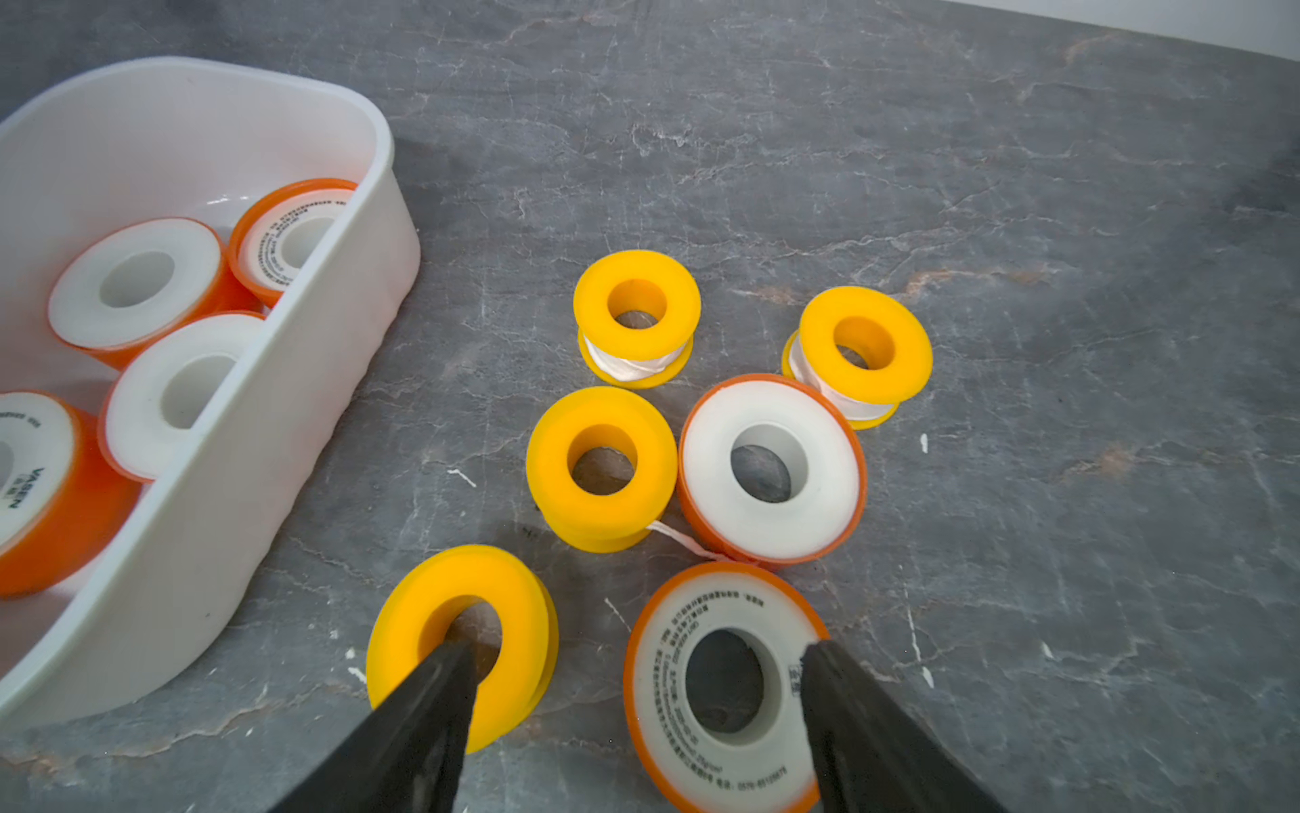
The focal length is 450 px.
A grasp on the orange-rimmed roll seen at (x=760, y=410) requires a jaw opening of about 7 centimetres.
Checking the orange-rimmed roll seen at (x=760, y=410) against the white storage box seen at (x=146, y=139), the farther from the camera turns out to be the white storage box.
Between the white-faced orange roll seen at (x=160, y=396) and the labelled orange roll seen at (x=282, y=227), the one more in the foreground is the white-faced orange roll.
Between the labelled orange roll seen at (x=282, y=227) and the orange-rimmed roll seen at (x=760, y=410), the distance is 24 centimetres.
